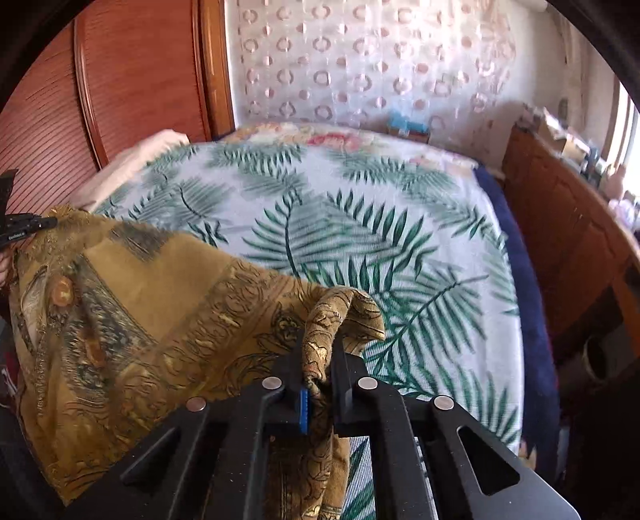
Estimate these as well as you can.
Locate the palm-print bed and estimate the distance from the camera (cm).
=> column 360, row 224, 18 cm
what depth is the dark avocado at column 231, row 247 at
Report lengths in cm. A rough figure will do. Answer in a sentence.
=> No dark avocado in view, so I can't say.
